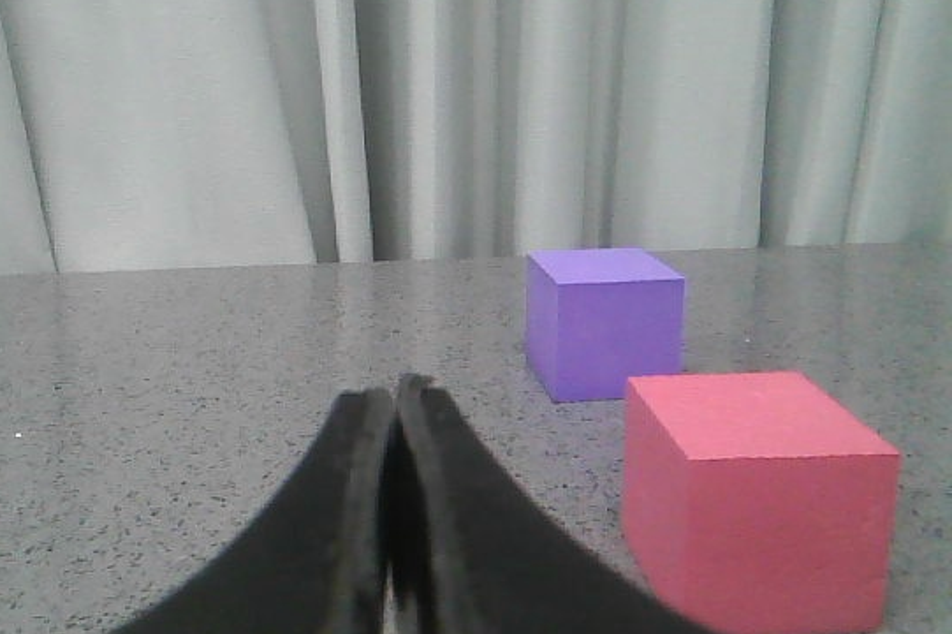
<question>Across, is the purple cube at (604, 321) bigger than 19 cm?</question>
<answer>No.</answer>
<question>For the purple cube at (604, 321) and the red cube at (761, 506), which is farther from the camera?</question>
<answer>Looks like the purple cube.</answer>
